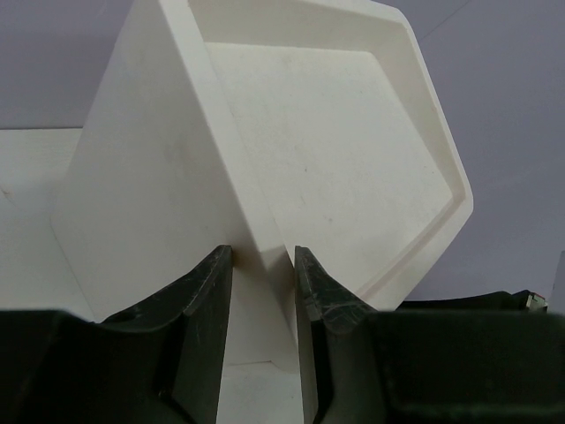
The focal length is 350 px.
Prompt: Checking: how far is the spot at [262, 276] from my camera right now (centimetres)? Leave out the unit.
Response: 13.3

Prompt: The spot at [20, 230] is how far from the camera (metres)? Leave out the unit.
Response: 0.309

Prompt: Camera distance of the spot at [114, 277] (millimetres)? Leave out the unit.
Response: 245

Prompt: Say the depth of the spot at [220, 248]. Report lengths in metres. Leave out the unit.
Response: 0.140

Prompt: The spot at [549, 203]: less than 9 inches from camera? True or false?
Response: False

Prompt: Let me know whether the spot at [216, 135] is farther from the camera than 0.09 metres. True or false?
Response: True

